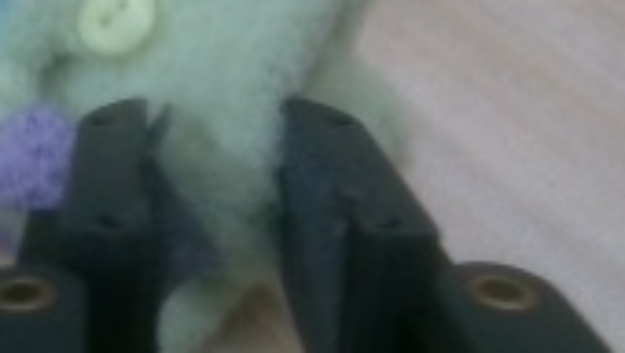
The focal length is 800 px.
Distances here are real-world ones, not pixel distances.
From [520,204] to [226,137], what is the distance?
58 millimetres

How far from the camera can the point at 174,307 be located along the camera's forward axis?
112 millimetres

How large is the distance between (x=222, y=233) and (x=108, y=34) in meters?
0.029

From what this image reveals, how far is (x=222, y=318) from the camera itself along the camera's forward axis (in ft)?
0.409

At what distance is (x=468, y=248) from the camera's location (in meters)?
0.134

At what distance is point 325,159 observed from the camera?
0.086m

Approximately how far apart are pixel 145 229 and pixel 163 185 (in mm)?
26

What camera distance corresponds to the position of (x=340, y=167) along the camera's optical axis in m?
0.085

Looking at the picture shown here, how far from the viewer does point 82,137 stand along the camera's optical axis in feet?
0.286

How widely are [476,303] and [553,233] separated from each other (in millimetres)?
65

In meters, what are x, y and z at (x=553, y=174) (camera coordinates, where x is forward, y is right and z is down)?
(0.138, 0.037, -0.001)

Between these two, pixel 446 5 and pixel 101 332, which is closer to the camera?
pixel 101 332

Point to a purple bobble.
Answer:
(27, 156)

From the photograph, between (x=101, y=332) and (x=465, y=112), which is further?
(x=465, y=112)

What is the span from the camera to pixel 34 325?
0.062 meters

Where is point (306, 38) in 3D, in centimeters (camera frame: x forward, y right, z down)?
(10.0, -0.1, -1.7)

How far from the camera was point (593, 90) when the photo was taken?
143 mm

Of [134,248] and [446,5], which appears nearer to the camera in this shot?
[134,248]
